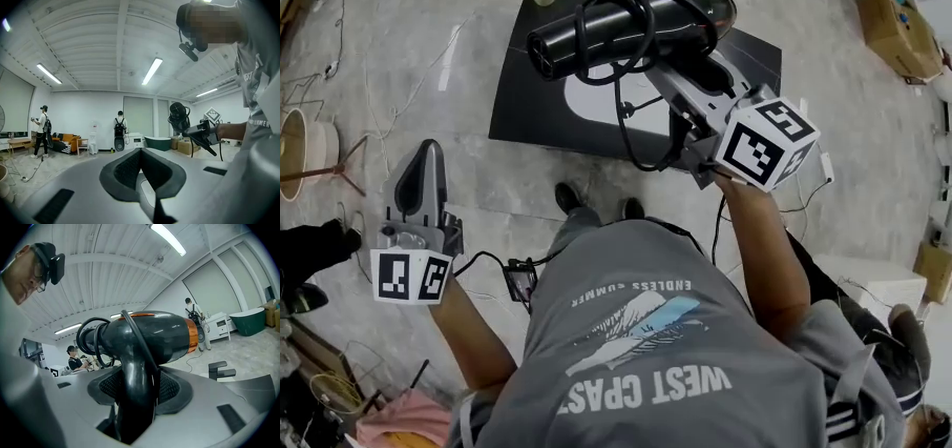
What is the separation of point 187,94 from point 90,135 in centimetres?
529.6

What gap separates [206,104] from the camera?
3796 millimetres

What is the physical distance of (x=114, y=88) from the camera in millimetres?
3109

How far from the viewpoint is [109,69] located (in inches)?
78.82

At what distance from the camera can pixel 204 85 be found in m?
2.592

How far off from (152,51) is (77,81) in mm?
3169

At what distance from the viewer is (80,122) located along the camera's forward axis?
2.641 m

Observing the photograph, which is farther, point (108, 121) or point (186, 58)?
point (108, 121)

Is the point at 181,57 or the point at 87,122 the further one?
the point at 87,122

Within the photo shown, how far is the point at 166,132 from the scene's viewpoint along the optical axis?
3.823m

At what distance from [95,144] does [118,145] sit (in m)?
1.124

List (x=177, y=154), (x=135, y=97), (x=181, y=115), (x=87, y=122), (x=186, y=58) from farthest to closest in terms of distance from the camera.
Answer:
(x=135, y=97) > (x=87, y=122) > (x=177, y=154) > (x=186, y=58) > (x=181, y=115)

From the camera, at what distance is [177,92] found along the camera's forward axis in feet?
12.193

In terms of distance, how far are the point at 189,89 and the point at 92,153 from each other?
538.8cm

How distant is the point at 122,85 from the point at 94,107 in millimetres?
1639

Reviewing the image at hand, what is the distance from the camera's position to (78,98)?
9.066ft

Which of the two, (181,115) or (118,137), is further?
(118,137)

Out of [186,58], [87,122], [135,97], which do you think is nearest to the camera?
[186,58]

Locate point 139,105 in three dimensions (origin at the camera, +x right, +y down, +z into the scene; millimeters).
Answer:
(-38, -342, 3637)

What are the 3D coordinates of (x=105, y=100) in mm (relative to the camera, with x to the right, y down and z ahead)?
(-1612, -536, 3141)

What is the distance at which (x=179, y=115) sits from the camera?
0.225 metres

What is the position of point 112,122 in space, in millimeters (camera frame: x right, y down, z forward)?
(-1244, 468, 3059)

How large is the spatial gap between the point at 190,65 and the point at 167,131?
338.6cm
